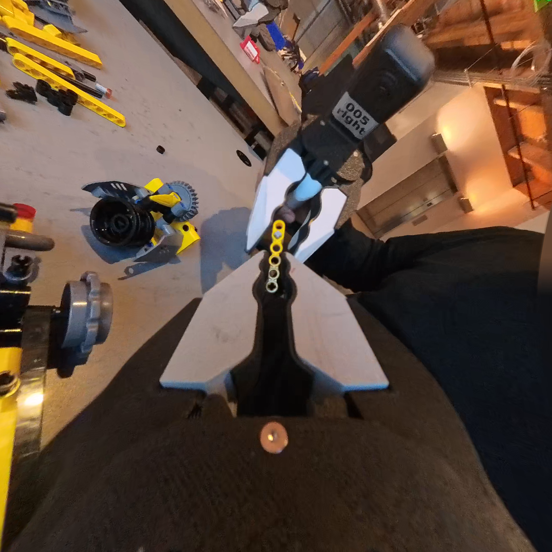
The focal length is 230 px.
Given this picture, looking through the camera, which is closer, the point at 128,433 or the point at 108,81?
the point at 128,433

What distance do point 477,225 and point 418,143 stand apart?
6.696ft

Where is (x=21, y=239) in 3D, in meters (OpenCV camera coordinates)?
(-0.107, -0.015, 0.097)

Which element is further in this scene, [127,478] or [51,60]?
[51,60]

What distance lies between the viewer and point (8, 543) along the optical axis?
80 millimetres

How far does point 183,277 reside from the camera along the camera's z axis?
0.627 ft

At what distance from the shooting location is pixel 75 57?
0.716 feet

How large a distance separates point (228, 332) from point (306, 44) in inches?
252.13

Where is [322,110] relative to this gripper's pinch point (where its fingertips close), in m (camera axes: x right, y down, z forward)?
(0.196, -0.684, 0.825)

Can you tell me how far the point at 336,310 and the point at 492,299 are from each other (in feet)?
0.73

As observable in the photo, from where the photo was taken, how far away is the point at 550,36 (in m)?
2.56

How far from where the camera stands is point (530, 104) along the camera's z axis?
136.39 inches

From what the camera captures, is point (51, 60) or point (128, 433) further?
point (51, 60)

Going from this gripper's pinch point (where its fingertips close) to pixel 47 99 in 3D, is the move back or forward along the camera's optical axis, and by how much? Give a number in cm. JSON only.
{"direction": "forward", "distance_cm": 2.3}

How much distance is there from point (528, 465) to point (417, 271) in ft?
0.66

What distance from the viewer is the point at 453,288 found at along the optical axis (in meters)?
0.25

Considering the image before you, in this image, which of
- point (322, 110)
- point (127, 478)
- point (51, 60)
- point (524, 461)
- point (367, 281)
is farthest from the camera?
point (322, 110)

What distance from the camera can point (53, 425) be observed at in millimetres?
101

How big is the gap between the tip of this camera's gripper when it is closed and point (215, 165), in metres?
0.24

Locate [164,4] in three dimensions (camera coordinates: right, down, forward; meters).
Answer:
(-0.174, -0.424, 0.362)

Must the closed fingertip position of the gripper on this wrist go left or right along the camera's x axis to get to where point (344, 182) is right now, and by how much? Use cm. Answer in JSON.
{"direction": "right", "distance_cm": 6.5}

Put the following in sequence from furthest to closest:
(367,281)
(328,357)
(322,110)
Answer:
(322,110)
(367,281)
(328,357)

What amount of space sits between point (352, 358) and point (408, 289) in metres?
0.24

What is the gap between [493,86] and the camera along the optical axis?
3608 millimetres

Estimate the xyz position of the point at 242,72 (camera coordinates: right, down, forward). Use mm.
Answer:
(-57, -347, 394)

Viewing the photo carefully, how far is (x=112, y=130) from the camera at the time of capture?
0.21m

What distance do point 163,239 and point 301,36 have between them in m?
6.28
